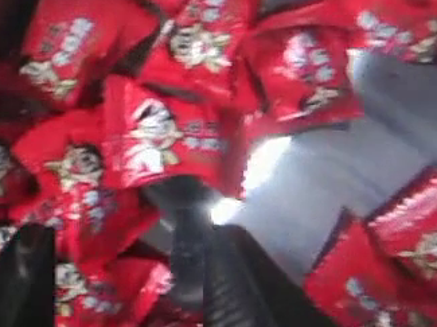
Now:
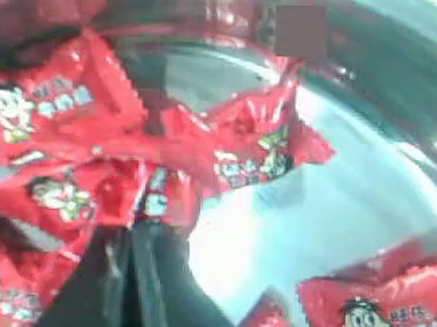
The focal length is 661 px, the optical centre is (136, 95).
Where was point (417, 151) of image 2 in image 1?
out of view
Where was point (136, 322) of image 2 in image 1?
on the gripper
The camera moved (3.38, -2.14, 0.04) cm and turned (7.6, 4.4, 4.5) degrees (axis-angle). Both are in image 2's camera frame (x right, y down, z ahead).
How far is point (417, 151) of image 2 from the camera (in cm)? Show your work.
Match in image 1: out of view, so can't triangulate
Estimated depth ~ 17.9 cm
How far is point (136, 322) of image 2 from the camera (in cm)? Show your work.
Match in image 1: it moves with the camera, so can't triangulate
Estimated depth ~ 9.3 cm
